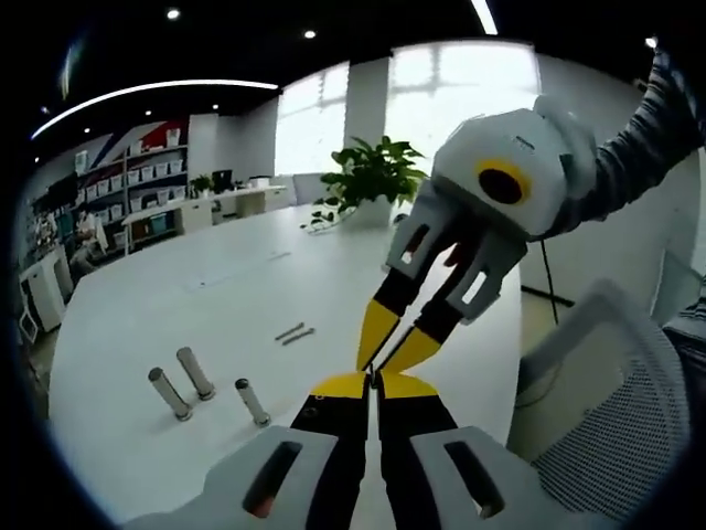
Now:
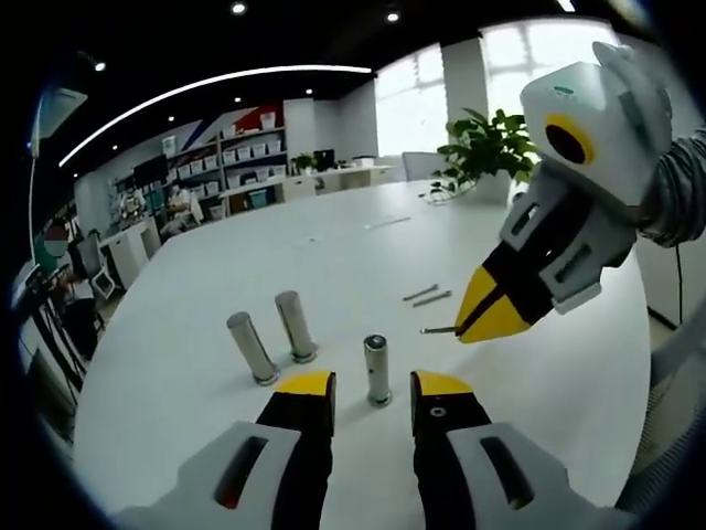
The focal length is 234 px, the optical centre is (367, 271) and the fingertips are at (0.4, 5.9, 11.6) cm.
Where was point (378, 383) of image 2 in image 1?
[254, 410]
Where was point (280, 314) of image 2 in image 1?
[182, 366]
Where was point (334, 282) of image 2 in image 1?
[223, 327]
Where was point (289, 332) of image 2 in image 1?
[191, 378]
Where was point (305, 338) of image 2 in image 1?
[203, 381]
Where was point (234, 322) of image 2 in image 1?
[153, 376]
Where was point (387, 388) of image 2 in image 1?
[264, 413]
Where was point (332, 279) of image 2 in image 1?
[221, 325]
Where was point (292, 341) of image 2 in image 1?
[195, 384]
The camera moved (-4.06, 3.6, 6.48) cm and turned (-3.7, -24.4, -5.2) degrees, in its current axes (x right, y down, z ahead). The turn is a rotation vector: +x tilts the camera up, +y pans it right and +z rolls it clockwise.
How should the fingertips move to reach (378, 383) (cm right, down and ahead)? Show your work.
Same point in image 1: (254, 410)
Lens distortion: too large to triangulate
Depth by eye ≈ 13.9 cm
Right of the camera ≈ 0.7 cm
Down from the camera ≈ 7.2 cm
Offset = (right, down, depth) - fingertips = (0.7, 7.2, 13.9) - (0.4, 5.9, 11.6) = (0.3, 1.3, 2.3) cm
Between the fingers? no
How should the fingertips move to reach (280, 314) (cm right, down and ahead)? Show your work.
Same point in image 1: (182, 366)
Lens distortion: too large to triangulate
Depth by eye ≈ 17.1 cm
Right of the camera ≈ -6.8 cm
Down from the camera ≈ 3.3 cm
Offset = (right, down, depth) - fingertips = (-6.8, 3.3, 17.1) - (0.4, 5.9, 11.6) = (-7.2, -2.6, 5.5) cm
Between the fingers? no
